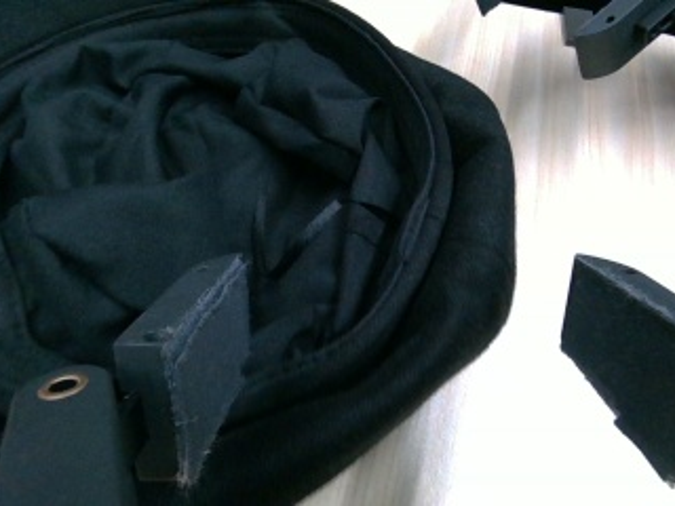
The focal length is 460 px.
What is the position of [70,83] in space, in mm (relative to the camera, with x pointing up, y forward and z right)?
(75, 208, -117)

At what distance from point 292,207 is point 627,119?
20.7 centimetres

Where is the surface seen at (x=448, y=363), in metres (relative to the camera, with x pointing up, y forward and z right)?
(-0.028, 0.113, 0.028)

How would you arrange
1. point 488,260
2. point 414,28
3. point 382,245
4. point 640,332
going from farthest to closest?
point 414,28
point 382,245
point 488,260
point 640,332

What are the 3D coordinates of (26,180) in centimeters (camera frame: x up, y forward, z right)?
(2.8, 18.2, -11.8)

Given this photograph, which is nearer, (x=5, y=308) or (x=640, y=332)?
(x=640, y=332)

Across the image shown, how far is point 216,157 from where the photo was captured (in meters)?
0.18

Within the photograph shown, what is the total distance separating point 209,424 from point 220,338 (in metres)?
0.01

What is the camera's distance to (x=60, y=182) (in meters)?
0.18

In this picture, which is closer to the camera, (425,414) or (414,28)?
(425,414)

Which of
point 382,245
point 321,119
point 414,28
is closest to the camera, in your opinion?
point 382,245

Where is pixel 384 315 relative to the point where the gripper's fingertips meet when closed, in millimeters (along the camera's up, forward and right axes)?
(-8, 5, -5)

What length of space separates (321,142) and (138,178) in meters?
0.07

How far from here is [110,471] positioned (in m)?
0.05

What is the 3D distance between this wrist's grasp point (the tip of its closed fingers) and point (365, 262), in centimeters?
3.3

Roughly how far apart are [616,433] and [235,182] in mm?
163

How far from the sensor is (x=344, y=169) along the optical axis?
16.8 centimetres

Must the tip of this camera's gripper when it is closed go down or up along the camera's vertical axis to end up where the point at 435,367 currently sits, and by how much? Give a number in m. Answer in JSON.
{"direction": "down", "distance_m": 0.021}

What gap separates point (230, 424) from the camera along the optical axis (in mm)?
102

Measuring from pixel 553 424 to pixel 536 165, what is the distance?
0.426 ft

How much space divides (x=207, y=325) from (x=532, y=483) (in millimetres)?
124

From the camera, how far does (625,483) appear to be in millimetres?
144

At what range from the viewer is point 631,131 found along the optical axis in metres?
0.24

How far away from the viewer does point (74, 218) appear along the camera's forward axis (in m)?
0.16

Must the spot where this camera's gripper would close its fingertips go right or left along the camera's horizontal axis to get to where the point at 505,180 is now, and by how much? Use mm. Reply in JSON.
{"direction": "right", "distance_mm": 35}

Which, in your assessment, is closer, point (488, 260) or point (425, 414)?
point (488, 260)

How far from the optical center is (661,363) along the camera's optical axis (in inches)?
2.72
